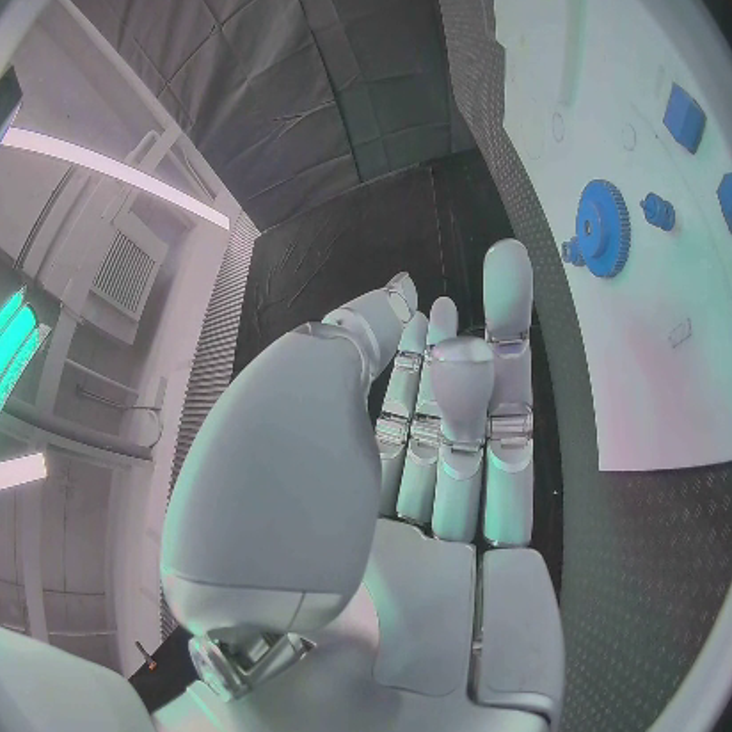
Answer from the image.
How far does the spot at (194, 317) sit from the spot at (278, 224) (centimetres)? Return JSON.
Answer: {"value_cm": 86.5}
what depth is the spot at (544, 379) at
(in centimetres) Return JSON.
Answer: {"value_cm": 61.7}
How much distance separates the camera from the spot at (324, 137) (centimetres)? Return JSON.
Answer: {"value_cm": 100.9}
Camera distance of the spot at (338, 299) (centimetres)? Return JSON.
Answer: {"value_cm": 98.8}
